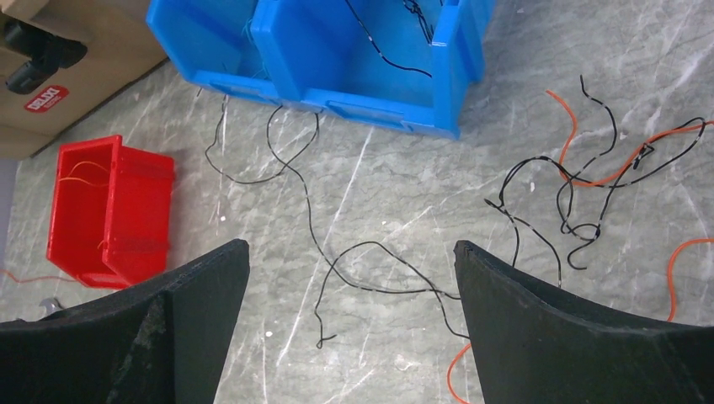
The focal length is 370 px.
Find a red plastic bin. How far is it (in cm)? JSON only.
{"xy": [108, 246], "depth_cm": 38.6}
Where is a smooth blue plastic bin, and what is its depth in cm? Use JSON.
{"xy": [199, 27], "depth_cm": 38.6}
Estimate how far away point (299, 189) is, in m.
0.386
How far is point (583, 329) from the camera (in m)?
0.061
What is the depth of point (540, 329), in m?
0.076
